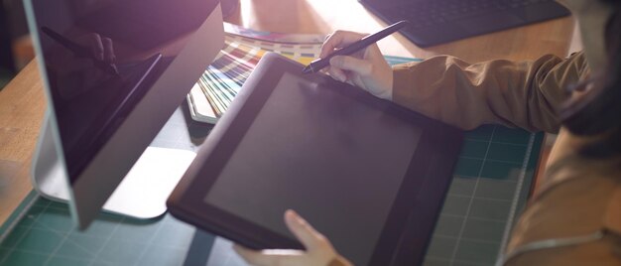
Query: Let me check the distance from the monitor stand at (131, 186) to the stylus pen at (354, 47). Answer in feet. A rough figure will do.
Result: 1 foot.
